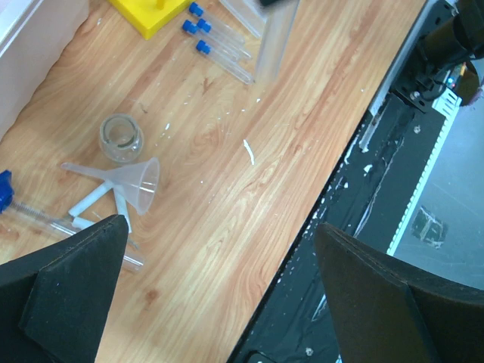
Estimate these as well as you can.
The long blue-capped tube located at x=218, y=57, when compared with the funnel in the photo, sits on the right.
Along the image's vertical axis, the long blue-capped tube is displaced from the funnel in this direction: up.
